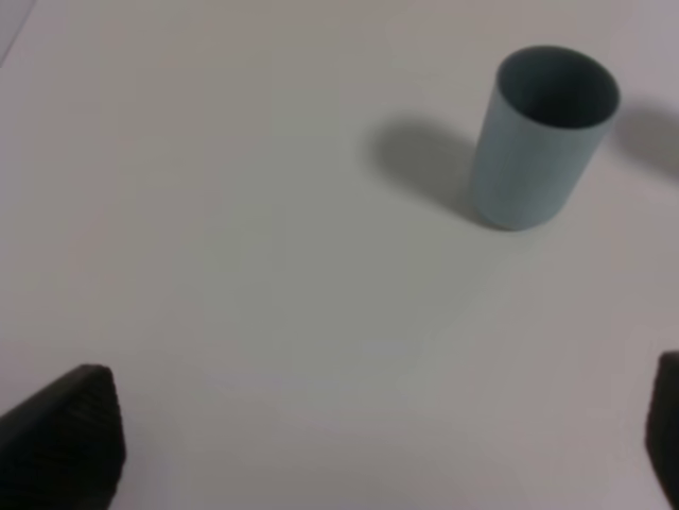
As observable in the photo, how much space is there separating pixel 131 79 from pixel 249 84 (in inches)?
3.24

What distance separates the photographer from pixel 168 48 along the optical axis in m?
0.474

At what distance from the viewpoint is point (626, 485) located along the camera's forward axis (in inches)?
11.48

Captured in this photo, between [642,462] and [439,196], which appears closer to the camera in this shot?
[642,462]

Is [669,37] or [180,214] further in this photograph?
[669,37]

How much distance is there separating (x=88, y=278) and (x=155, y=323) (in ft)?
0.159

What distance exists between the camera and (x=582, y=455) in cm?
30.0

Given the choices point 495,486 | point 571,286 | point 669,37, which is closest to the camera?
point 495,486

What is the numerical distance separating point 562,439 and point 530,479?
2.7 centimetres

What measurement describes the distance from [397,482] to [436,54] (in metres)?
0.318

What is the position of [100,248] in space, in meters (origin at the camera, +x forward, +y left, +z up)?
(0.363, 0.133, 0.002)

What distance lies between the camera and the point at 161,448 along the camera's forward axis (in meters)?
0.292

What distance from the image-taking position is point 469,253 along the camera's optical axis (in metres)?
0.374

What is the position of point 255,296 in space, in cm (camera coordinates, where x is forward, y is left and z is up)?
(34.8, 4.5, -2.5)

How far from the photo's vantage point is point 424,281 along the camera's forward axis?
36.0 cm

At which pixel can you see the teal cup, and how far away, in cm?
(543,135), 32.0 cm

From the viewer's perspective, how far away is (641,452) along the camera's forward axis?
0.992 feet

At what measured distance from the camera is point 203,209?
1.261 ft
